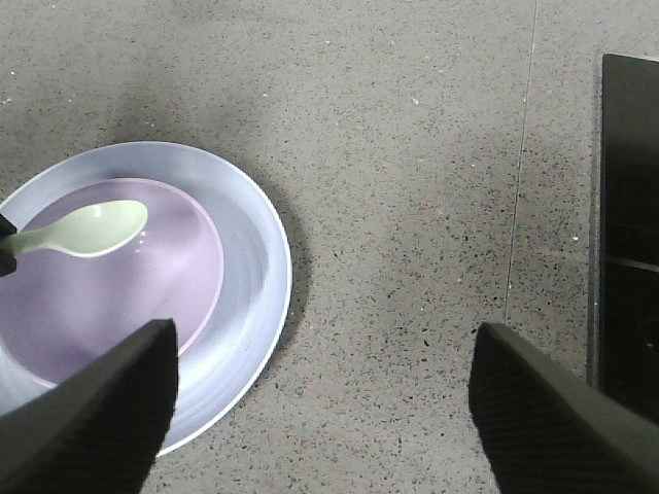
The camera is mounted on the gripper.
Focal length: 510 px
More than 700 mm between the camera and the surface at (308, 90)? No
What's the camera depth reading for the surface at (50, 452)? 66 mm
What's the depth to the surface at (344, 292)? 348 mm
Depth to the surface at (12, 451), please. 65 mm
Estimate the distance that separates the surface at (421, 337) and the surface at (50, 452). 284 mm
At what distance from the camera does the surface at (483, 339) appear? 112 mm
